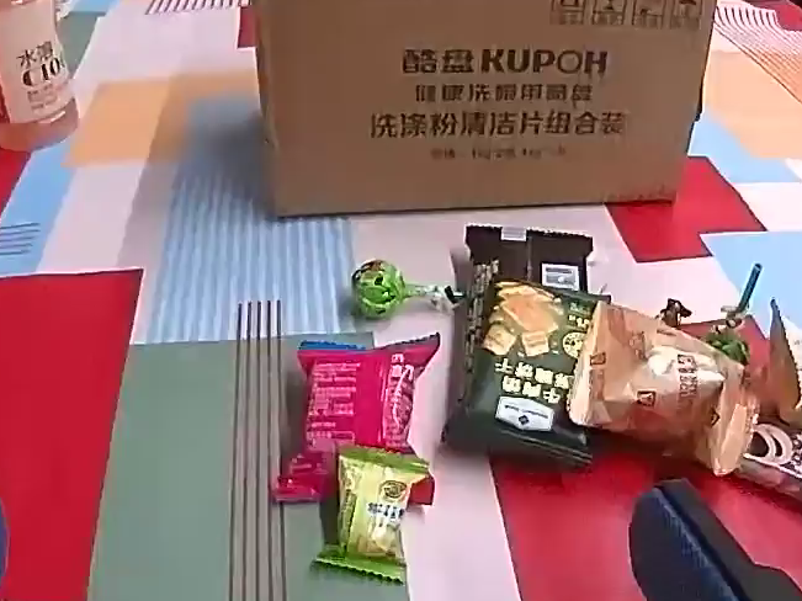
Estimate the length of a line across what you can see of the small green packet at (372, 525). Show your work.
Actual size ≈ 4.3 cm
Endpoints: (364, 570), (388, 450)
Apparent size = sqrt((388 - 364)^2 + (570 - 450)^2) = 122 px
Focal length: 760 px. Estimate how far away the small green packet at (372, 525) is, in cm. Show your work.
Distance from the camera = focal length * actual size / apparent size = 760 * 4.3 / 122 = 26.8 cm
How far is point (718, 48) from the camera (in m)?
0.60
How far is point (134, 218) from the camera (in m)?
0.42
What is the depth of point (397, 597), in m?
0.24
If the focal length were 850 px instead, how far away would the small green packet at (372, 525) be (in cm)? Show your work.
Distance from the camera = focal length * actual size / apparent size = 850 * 4.3 / 122 = 30.0 cm
